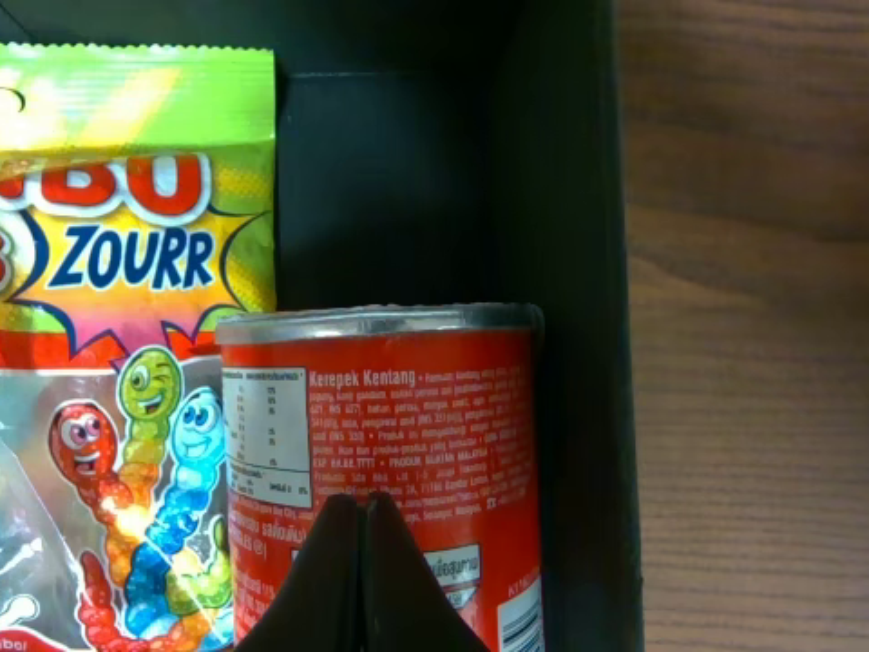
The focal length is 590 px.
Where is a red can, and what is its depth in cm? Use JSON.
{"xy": [379, 395], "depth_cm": 9.9}
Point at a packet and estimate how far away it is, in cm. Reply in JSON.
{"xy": [24, 183], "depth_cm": 13.2}
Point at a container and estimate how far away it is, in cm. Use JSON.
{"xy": [451, 180], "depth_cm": 16.8}
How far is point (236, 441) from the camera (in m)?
0.111
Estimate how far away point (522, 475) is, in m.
0.108
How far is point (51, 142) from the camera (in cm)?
14.5
